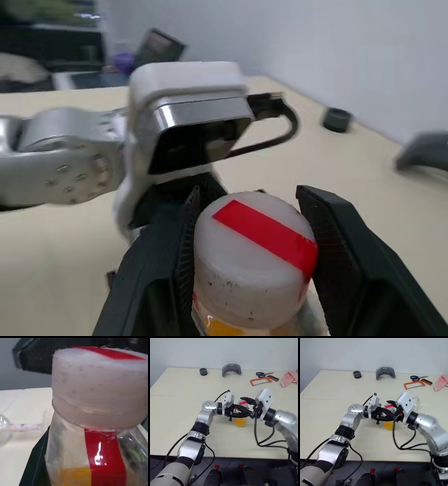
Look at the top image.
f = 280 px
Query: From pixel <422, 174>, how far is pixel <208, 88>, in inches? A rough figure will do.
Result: 21
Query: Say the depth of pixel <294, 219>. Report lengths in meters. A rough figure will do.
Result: 0.09
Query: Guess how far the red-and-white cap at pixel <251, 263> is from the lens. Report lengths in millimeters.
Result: 77
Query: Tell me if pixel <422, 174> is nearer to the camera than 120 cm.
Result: Yes
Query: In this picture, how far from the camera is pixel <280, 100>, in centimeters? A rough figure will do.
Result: 15
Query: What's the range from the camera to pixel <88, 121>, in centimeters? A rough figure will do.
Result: 18
